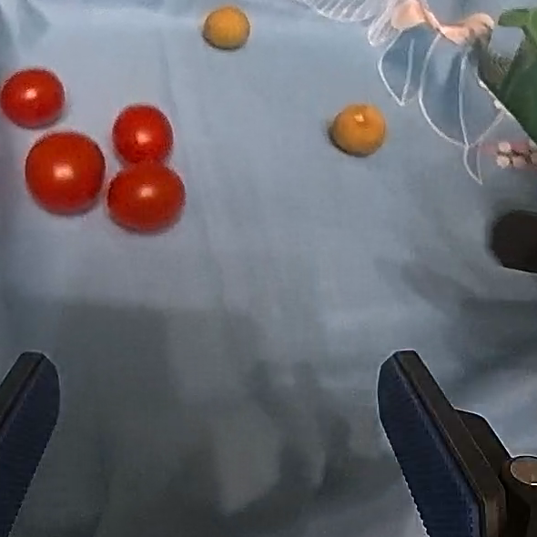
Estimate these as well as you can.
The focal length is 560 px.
Input: Tell me the width of the larger tomato @ 62,166 in the real world.
Output: about 30 millimetres
Input: Estimate depth: the brownish round fruit @ 360,128.
Output: about 269 millimetres
